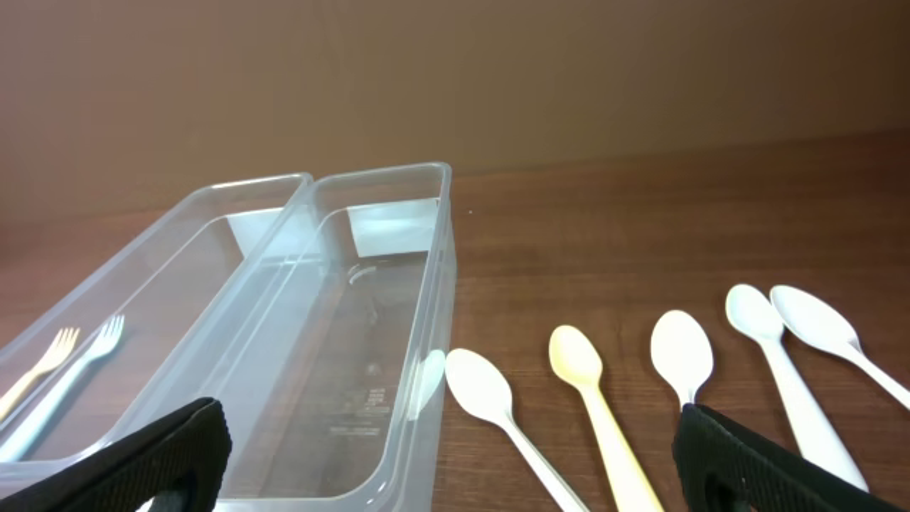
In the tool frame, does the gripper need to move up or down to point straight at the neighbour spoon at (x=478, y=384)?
down

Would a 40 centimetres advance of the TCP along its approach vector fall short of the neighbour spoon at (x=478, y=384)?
no

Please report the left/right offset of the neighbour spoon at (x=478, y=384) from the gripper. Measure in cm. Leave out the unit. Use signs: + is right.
1.8

